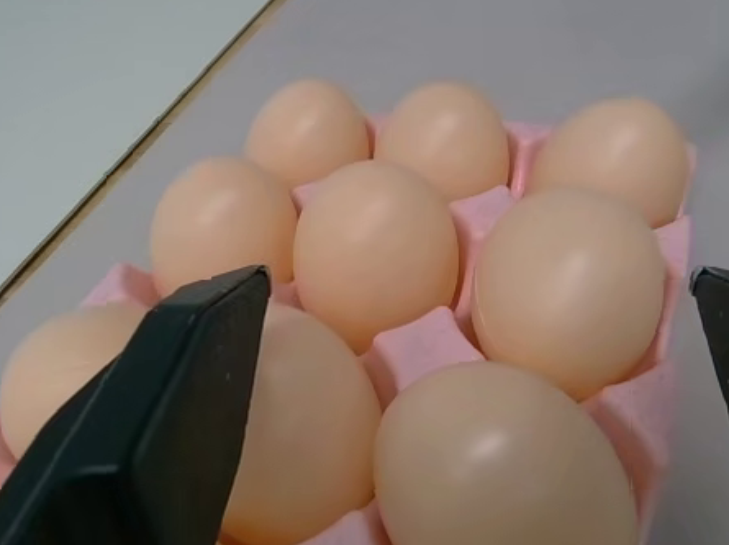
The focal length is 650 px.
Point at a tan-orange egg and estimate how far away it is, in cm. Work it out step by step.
Pixel: (569, 287)
Endpoints: (484, 246), (656, 327)
Size in the image = √((656 − 484)² + (327 − 246)²) = 190 px
Real size ≈ 3.6 cm
Distance = focal length × real size ÷ size in the image = 650 × 3.6 ÷ 190 = 12.3 cm
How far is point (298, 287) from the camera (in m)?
0.141
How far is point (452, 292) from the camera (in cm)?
14.1
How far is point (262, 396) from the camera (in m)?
0.105
